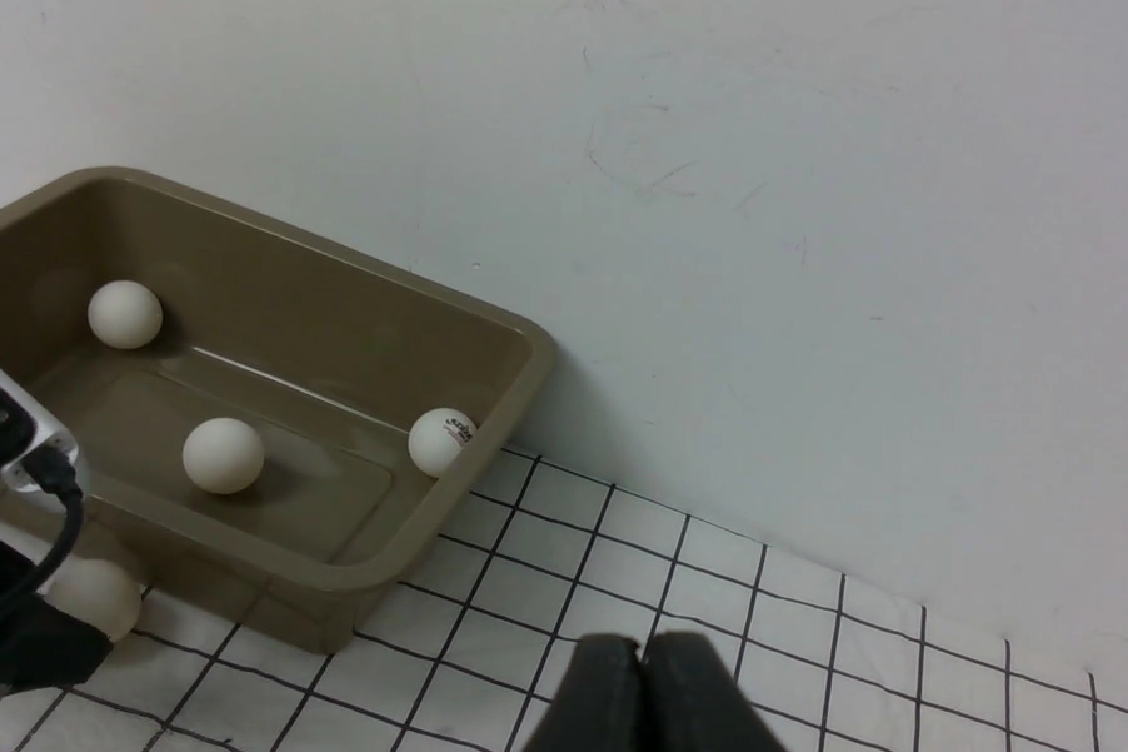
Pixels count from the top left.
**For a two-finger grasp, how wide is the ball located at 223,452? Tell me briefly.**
It measures about 4.0 cm.

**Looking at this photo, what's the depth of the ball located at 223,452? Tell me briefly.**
59.2 cm from the camera.

